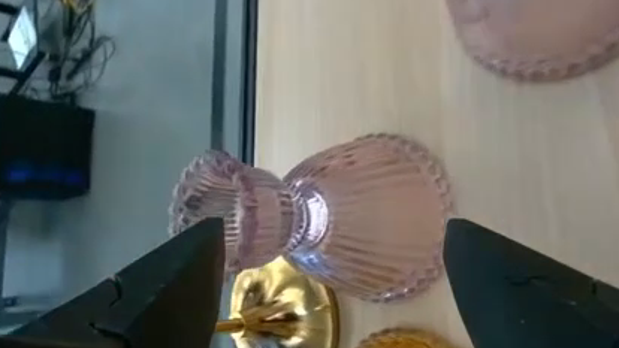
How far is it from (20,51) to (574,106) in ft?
11.976

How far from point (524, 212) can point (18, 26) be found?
377.0 centimetres

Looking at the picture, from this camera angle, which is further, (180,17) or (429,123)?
(180,17)

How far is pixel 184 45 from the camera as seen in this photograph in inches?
83.10

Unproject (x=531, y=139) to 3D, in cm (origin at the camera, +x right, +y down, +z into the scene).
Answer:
(7.7, -1.2, 16.9)

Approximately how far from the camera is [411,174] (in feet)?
0.612

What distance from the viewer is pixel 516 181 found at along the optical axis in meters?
0.171

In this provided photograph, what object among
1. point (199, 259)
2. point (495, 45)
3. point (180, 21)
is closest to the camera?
point (199, 259)

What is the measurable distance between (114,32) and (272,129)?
2.655 metres

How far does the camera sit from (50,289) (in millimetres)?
2796

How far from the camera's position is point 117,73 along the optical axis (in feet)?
8.203

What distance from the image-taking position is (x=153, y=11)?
2323 mm

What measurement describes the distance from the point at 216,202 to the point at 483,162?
102 mm

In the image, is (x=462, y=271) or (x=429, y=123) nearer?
(x=462, y=271)

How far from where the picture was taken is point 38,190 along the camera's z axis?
92.83 inches

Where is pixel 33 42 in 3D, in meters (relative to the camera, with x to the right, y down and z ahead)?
(-1.758, -0.838, 2.977)

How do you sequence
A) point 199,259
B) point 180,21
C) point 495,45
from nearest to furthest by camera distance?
point 199,259
point 495,45
point 180,21

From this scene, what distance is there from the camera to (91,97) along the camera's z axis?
2675mm

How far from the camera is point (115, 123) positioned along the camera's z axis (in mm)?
2462

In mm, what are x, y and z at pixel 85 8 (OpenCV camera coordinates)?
(-1369, -1016, 2867)

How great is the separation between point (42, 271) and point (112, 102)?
1178mm

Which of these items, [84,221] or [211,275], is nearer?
[211,275]

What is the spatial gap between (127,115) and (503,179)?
2.438m
